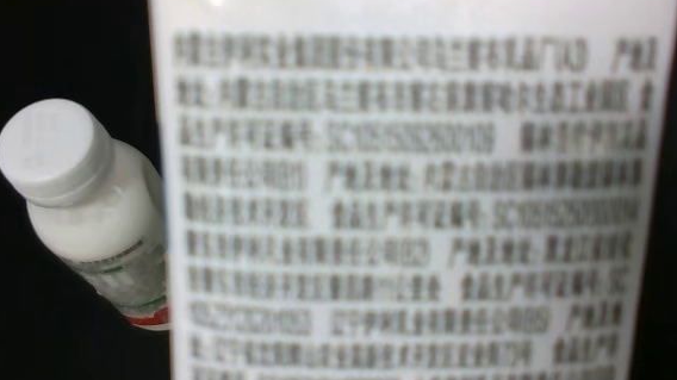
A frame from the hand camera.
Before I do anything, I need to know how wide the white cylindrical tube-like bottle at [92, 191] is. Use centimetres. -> Around 5.6 cm.
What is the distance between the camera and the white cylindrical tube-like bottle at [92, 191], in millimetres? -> Around 288 mm.
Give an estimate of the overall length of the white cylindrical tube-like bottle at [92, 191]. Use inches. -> Around 3.5 in.
